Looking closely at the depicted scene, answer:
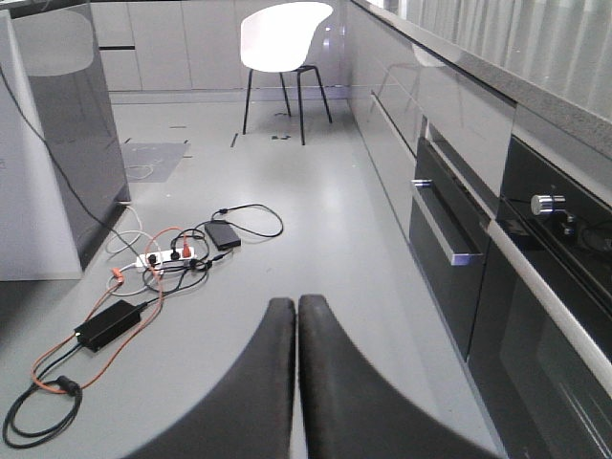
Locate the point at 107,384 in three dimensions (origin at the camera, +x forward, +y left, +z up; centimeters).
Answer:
(129.1, 50.5, -47.6)

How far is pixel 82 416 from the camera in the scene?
1.203 metres

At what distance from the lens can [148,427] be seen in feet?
3.843

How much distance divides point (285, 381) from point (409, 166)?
1.638 m

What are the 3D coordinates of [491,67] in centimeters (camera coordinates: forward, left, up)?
(87.8, -36.4, 26.3)

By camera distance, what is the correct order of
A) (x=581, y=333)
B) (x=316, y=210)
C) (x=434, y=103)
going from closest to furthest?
(x=581, y=333)
(x=434, y=103)
(x=316, y=210)

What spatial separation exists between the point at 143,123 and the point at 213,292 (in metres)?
2.097

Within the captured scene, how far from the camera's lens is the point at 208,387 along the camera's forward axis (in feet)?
4.184

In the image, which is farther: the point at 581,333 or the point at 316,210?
the point at 316,210

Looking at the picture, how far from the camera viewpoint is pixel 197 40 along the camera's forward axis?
3.621 meters

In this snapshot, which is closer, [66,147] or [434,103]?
[434,103]

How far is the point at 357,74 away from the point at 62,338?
2158 mm

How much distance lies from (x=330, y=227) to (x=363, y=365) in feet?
6.403

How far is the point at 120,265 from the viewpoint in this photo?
1.794 metres

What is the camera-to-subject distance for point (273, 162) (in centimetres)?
269.4

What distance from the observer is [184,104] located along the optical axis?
378.8 cm

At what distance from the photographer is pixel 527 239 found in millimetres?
793

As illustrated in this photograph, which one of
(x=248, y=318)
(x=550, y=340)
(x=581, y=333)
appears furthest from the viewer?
(x=248, y=318)

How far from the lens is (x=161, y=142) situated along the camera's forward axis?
3007 mm

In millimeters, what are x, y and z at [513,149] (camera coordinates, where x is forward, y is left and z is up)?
(832, -384, 105)

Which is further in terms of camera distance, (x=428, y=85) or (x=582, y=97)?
(x=428, y=85)

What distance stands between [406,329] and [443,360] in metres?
0.147
